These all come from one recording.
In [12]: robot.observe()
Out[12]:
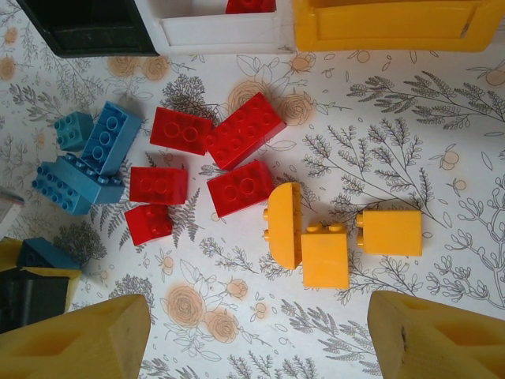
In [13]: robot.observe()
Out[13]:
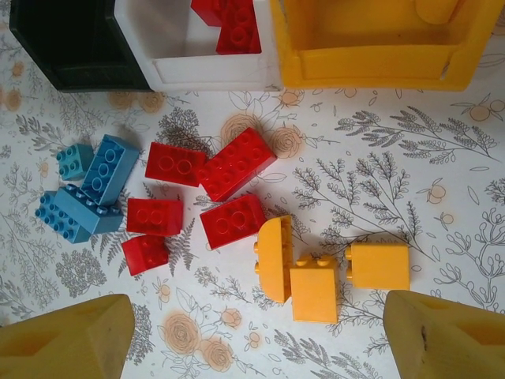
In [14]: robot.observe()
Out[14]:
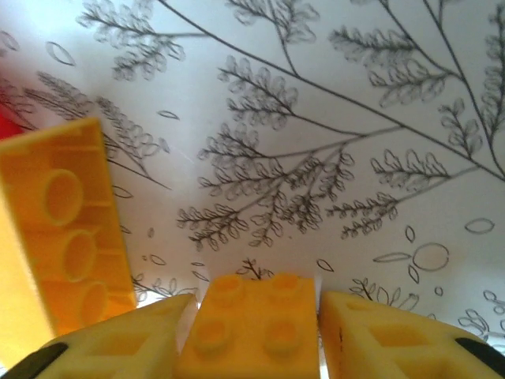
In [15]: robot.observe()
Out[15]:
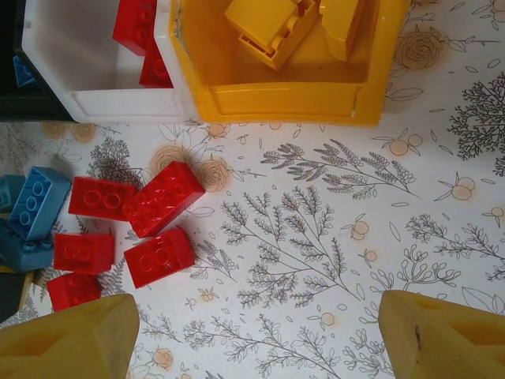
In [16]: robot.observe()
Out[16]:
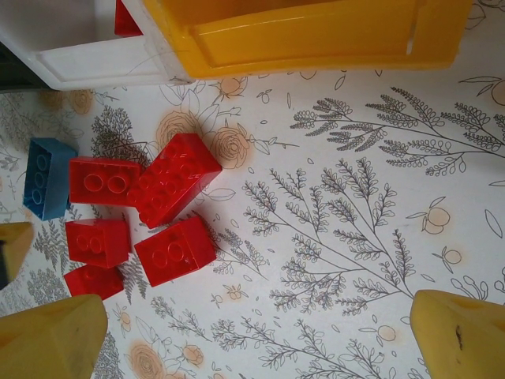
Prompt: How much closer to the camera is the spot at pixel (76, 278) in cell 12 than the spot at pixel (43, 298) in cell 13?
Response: 6.6 centimeters

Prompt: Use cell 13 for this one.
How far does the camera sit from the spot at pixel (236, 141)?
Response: 25.5 centimeters

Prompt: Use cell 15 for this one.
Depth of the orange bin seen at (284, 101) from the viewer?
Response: 19.4 centimeters

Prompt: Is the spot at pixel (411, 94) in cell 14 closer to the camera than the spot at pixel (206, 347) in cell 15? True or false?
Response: true

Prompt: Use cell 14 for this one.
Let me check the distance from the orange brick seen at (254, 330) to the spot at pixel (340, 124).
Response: 5.3 centimeters

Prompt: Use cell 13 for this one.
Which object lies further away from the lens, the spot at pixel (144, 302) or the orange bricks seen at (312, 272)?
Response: the spot at pixel (144, 302)

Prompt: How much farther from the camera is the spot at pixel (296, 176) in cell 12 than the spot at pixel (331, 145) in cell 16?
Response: 8.8 centimeters

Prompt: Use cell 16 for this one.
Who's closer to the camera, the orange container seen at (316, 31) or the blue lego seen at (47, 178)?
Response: the orange container

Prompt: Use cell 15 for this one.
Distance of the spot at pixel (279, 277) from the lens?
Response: 23.1 centimeters

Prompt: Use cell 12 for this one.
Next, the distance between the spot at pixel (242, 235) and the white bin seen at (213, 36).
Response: 16.3 centimeters

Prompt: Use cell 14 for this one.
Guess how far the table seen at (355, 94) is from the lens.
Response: 6.9 centimeters

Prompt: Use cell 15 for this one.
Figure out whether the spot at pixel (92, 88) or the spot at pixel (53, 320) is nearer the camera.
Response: the spot at pixel (53, 320)

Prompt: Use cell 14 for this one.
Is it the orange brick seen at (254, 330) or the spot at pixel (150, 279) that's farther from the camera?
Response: the spot at pixel (150, 279)

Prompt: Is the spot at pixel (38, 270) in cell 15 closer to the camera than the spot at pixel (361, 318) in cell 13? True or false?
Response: false

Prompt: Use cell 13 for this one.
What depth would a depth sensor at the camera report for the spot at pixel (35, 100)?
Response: 37.1 centimeters

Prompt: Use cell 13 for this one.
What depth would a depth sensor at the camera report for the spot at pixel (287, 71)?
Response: 21.7 centimeters

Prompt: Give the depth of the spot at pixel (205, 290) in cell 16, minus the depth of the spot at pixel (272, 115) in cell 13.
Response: -4.5 centimeters

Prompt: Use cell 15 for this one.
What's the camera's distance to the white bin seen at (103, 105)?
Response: 24.1 centimeters

